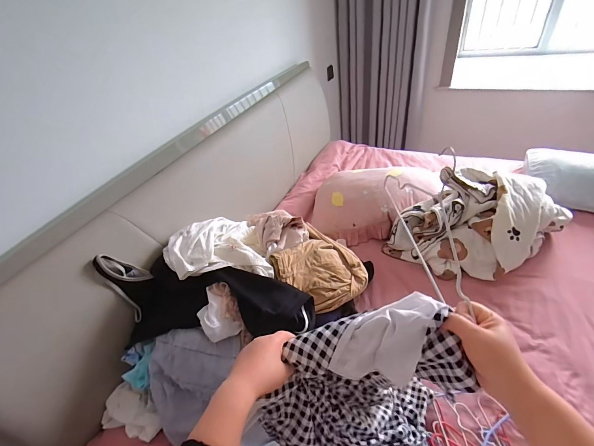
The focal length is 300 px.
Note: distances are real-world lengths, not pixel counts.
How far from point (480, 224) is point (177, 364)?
1.069 m

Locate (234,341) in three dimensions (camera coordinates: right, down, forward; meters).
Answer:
(-0.169, 0.317, 0.810)

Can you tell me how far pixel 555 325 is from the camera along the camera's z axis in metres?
0.912

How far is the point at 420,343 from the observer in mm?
394

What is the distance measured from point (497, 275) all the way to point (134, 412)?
3.856 ft

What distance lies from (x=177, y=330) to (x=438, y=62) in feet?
8.325

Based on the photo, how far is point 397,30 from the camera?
6.918 feet

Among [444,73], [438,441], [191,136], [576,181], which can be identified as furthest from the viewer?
[444,73]

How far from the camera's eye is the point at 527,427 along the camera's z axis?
1.024ft

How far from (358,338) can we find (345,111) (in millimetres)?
2509

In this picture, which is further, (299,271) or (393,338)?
(299,271)

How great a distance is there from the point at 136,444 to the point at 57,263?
50.1cm

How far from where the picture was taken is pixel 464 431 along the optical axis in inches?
28.31

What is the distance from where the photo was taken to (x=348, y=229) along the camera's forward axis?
4.218 feet

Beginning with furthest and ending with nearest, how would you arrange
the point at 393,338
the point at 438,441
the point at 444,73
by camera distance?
1. the point at 444,73
2. the point at 438,441
3. the point at 393,338

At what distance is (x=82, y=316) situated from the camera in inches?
32.23

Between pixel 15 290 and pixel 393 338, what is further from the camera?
pixel 15 290

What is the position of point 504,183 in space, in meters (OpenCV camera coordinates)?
(0.752, -0.143, 1.097)

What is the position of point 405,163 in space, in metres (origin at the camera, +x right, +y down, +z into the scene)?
(0.647, -0.354, 1.798)

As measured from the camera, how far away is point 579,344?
33.86 inches

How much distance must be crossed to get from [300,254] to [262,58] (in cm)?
145.1

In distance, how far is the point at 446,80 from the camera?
2328 mm
